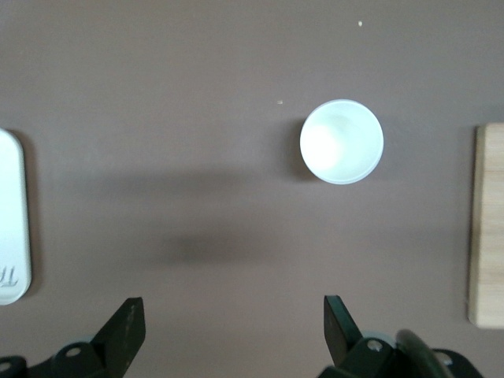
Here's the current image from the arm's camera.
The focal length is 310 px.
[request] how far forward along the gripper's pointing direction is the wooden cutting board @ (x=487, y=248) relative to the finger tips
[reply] Around 18.1 cm to go.
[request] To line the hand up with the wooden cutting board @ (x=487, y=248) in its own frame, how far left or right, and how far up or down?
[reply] Move 28.3 cm to the right and 2.9 cm down.
